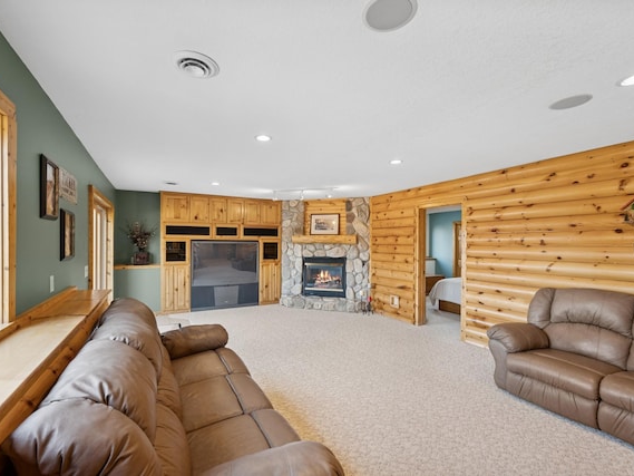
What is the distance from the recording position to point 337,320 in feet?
17.7

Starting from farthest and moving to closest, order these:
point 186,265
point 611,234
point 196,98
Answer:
point 186,265, point 611,234, point 196,98

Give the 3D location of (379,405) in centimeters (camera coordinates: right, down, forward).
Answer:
(54, 146, 262)

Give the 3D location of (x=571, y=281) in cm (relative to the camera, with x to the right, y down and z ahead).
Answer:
(272, 47, 330)

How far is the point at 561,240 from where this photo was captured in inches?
133

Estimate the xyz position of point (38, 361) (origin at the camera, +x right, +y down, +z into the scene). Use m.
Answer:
(-1.06, 0.47, 1.09)

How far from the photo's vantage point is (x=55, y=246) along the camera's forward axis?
6.77ft

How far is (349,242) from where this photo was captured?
243 inches

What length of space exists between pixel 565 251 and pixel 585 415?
171cm

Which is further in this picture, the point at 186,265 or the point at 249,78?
the point at 186,265

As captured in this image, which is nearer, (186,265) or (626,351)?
(626,351)

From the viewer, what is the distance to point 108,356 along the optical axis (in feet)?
3.94

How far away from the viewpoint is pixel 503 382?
2.86m

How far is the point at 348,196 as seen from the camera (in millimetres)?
6099

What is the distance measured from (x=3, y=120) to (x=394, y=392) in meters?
3.32

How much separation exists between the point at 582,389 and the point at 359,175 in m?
3.15

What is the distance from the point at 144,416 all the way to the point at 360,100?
2.06 meters

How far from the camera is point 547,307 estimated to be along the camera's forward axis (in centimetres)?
314

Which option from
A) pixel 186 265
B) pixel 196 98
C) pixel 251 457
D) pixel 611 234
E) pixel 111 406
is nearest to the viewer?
pixel 111 406

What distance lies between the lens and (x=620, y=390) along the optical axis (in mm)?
2176

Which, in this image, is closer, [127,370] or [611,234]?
[127,370]

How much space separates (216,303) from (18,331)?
15.5 ft

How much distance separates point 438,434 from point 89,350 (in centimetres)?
233
